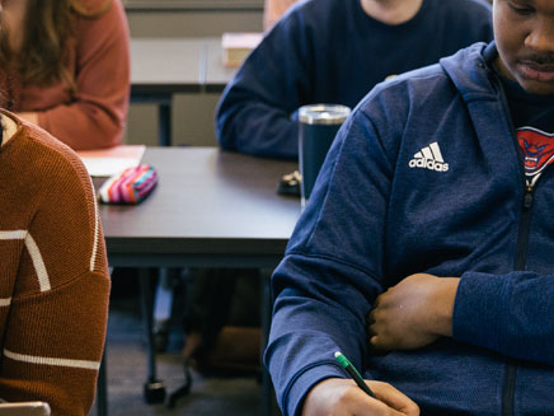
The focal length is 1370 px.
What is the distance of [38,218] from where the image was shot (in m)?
1.51

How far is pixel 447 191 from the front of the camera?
5.55ft

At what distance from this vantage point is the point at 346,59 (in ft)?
9.71

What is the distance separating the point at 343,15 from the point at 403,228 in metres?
1.33

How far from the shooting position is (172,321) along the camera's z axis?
153 inches

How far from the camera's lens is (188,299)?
3693 millimetres

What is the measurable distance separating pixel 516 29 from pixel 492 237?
25cm

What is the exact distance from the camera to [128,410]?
331 centimetres

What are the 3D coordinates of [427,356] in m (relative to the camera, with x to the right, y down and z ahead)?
(0.18, 0.17, 1.63)

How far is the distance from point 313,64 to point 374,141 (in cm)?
127

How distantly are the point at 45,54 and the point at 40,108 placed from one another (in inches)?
5.0

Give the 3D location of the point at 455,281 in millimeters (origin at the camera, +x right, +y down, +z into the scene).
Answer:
(206, 85, 1612)

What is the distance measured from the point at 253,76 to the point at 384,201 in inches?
50.8

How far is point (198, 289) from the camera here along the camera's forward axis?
354 cm

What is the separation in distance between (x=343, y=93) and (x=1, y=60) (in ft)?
2.53

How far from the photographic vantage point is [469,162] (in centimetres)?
170

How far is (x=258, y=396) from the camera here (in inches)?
134

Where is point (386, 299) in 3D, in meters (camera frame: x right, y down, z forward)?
(0.13, 0.11, 1.66)
